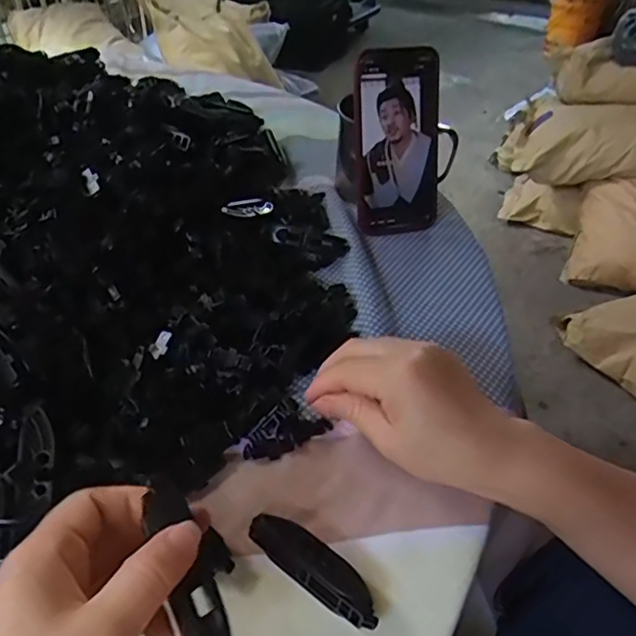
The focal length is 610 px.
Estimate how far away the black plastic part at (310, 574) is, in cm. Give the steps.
Opposite edges: (253, 518), (378, 621)
Real size parallel to the image plane: about 8.4 cm
Size in pixels = sqrt((378 - 253)^2 + (621 - 518)^2) = 162 px
Depth = focal length * real size / size in pixels = 610 * 8.4 / 162 = 31.6 cm
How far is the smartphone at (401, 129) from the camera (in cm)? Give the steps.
Opposite edges: (395, 47), (395, 233)
Real size parallel to the image plane: about 16.6 cm
Size in pixels = 233 - 47 = 186 px
Depth = focal length * real size / size in pixels = 610 * 16.6 / 186 = 54.4 cm
